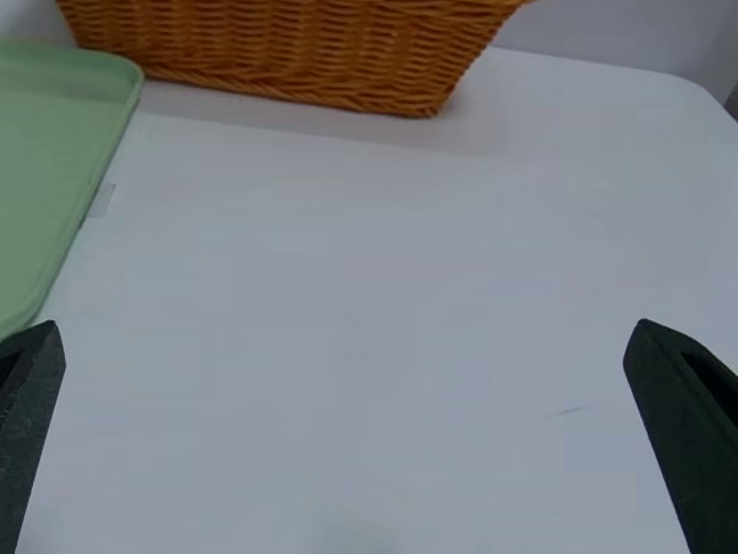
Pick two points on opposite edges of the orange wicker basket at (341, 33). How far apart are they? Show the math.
Actual size ≈ 24.0 cm
Edge pixels: (76, 39), (490, 39)
Size in pixels = 490 - 76 = 414 px
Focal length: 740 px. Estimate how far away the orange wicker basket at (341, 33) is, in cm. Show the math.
Depth = focal length * actual size / size in pixels = 740 * 24.0 / 414 = 42.9 cm
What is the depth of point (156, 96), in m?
0.438
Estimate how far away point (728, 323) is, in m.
0.334
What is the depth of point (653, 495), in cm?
25.0
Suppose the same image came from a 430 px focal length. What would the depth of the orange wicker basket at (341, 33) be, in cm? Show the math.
Depth = focal length * actual size / size in pixels = 430 * 24.0 / 414 = 24.9 cm
